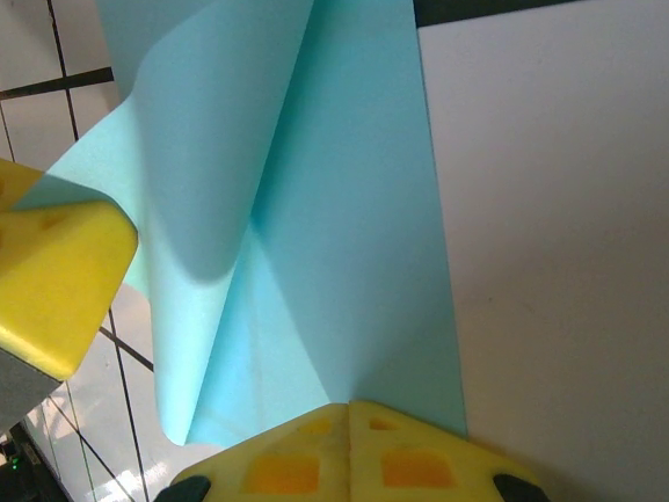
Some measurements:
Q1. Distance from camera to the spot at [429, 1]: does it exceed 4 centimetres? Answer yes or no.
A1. yes

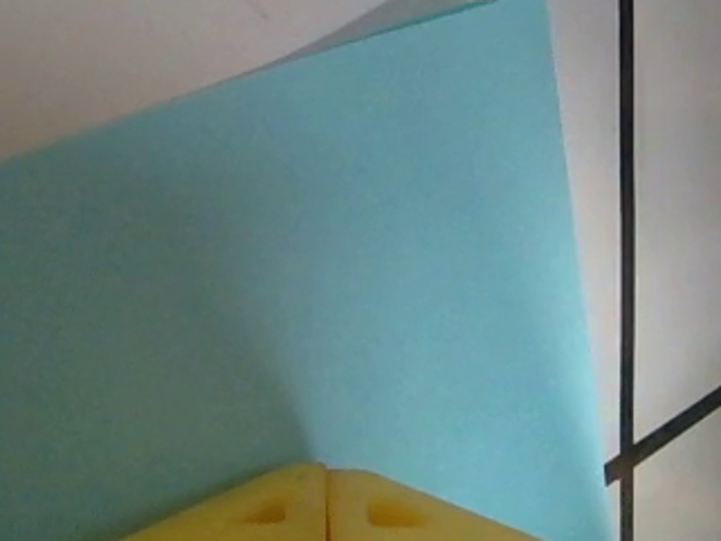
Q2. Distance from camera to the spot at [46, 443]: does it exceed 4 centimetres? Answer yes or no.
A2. yes

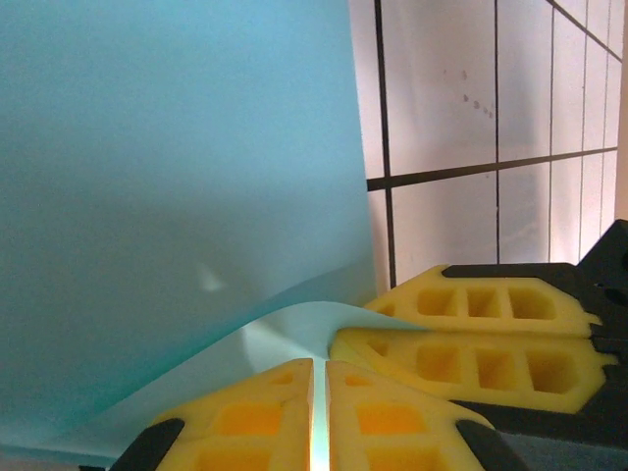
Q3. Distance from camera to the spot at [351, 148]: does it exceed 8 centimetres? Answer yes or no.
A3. yes

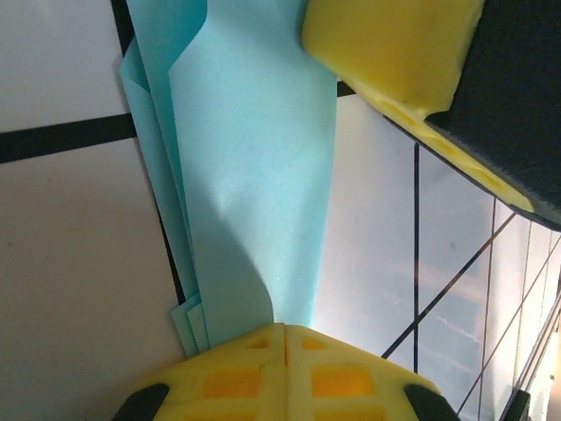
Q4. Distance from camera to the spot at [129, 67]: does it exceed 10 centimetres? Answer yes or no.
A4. no

